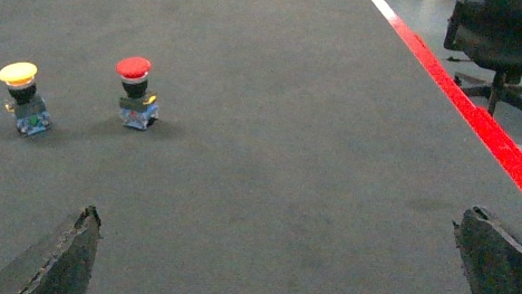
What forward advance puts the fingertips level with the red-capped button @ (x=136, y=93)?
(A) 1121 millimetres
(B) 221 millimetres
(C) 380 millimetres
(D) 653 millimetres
(C) 380 millimetres
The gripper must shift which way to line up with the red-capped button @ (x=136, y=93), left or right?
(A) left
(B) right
(A) left
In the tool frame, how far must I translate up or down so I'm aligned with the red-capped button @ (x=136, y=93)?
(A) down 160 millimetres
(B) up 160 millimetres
(A) down 160 millimetres
